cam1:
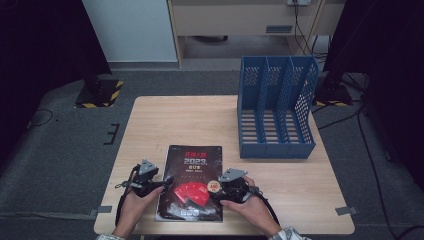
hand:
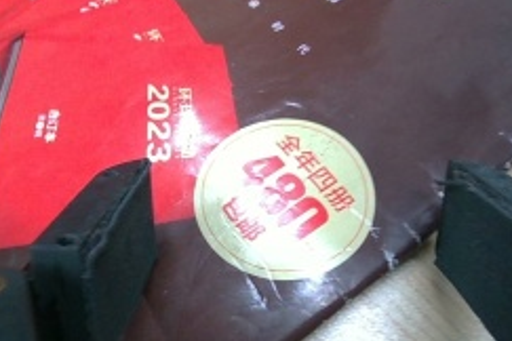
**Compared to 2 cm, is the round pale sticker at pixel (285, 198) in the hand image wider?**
Yep

